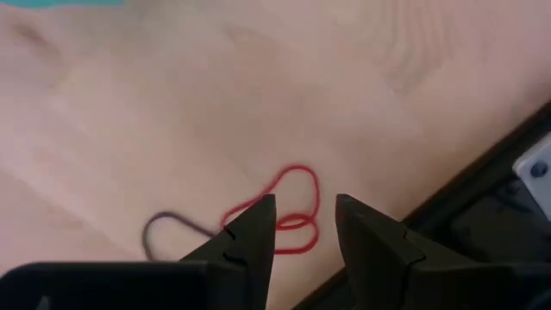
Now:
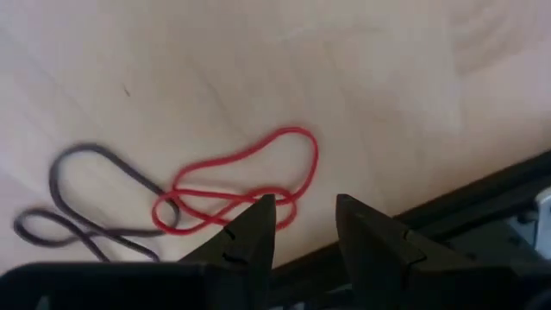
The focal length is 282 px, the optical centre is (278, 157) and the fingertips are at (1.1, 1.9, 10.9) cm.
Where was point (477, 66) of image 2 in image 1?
[411, 86]
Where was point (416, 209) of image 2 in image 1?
[415, 211]
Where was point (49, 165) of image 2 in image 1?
[140, 234]
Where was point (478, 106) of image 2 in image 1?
[429, 114]
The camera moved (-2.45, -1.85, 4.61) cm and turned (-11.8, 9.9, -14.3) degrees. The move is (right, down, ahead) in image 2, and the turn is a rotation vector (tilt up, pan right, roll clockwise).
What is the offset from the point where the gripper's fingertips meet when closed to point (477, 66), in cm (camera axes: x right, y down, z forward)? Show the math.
Match in image 1: (411, 86)
Lens distortion: small
Corrected for the turn = (411, 86) rotated by (11.8, -9.9, 14.3) degrees = (382, 58)
Disparity in x = 382 - 477 = -95 px
Pixels from centre = 382 - 278 = 104 px
Depth = (focal length × move right - pixels from centre × move ahead) / disparity = (282 × (-2.45) - 104 × 4.61) / (-95) = (-690.9 - 479.44) / (-95) = -1170.34 / (-95) = 12.3 cm
Right of the camera ≈ 8.8 cm
Down from the camera ≈ -4.1 cm
Offset = (right, down, depth) - fingertips = (8.8, -4.1, 12.3) - (1.1, 1.9, 10.9) = (7.7, -6.0, 1.4) cm
Between the fingers? no
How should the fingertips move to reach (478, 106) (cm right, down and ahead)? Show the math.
Match in image 1: (429, 114)
Lens distortion: small
Corrected for the turn = (429, 114) rotated by (11.8, -9.9, 14.3) degrees = (388, 90)
Disparity in x = 388 - 478 = -90 px
Pixels from centre = 388 - 278 = 110 px
Depth = (focal length × move right - pixels from centre × move ahead) / disparity = (282 × (-2.45) - 110 × 4.61) / (-90) = (-690.9 - 507.1) / (-90) = -1198 / (-90) = 13.3 cm
Right of the camera = (x - centre x) × depth / focal length = (478 - 278) × 13.3 / 282 = 9.4 cm
Down from the camera = (y - centre y) × depth / focal length = (106 - 157) × 13.3 / 282 = -2.4 cm
Offset = (right, down, depth) - fingertips = (9.4, -2.4, 13.3) - (1.1, 1.9, 10.9) = (8.3, -4.3, 2.4) cm
Between the fingers? no
